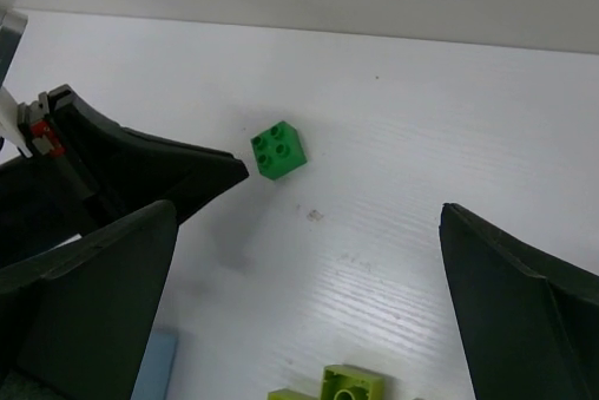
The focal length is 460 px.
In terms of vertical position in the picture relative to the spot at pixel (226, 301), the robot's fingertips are further up.
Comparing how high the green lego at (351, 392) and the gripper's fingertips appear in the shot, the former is lower.
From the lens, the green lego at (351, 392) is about 26.3 cm away.
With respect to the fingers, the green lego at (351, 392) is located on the right.
